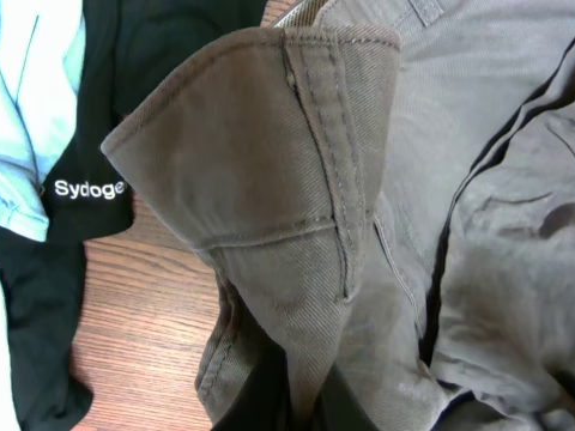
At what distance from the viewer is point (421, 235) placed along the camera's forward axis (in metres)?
0.26

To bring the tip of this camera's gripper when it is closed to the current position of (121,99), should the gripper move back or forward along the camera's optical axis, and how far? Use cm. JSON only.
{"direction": "forward", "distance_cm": 13.2}

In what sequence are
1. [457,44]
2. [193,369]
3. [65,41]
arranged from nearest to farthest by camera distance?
[65,41]
[457,44]
[193,369]

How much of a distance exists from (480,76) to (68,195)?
0.887ft

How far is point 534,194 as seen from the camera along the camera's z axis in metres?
0.26

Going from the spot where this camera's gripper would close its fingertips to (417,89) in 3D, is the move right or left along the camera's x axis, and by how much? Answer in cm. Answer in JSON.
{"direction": "right", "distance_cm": 8.1}

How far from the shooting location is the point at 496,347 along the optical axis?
248 millimetres

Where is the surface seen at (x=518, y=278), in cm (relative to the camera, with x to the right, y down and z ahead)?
(15.4, 4.2, 25.4)

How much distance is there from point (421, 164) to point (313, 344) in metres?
0.20

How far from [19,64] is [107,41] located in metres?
0.05

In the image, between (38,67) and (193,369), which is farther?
(193,369)

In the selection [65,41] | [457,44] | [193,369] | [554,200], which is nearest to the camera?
[65,41]

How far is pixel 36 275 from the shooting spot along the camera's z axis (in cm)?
25.6

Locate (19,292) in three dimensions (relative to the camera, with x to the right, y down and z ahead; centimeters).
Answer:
(-17.4, 5.0, 25.6)

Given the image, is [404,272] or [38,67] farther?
[404,272]

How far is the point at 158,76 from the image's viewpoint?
22.3 cm

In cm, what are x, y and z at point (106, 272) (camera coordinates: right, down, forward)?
(-12.7, 4.0, 27.5)

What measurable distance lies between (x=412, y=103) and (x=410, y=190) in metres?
0.06

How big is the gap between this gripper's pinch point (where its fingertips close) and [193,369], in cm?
23.4

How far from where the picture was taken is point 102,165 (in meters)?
0.24

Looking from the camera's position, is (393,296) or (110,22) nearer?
(110,22)

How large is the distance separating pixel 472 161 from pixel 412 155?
0.04m

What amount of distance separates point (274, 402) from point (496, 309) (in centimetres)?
24.3

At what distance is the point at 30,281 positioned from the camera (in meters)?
0.26

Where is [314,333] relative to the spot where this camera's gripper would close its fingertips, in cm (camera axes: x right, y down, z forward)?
(0.4, -0.9, -1.4)

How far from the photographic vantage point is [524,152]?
0.839ft

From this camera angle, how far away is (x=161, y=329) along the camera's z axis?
290 mm
